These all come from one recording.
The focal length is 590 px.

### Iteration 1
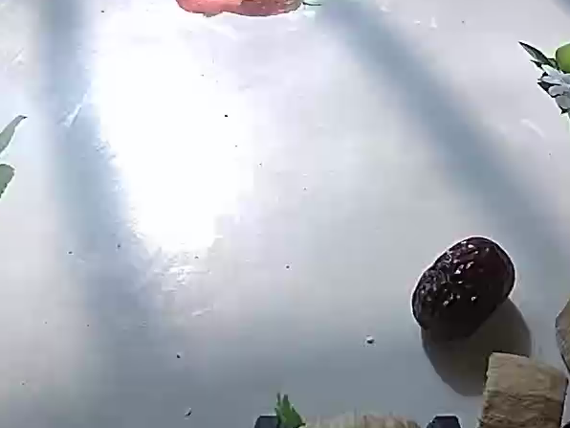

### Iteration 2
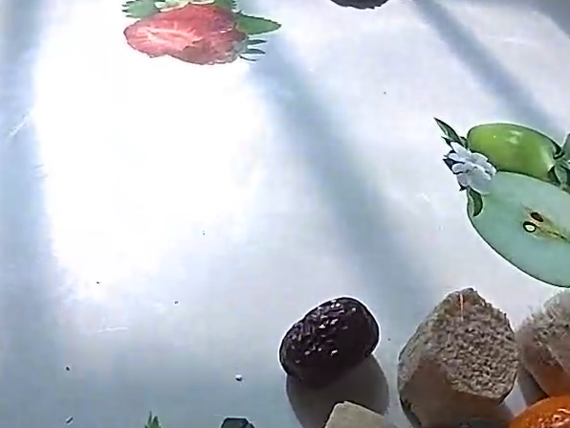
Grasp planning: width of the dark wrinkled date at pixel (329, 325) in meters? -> ~0.019 m.
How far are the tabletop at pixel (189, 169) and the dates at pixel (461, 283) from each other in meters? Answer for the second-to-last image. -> ~0.090 m.
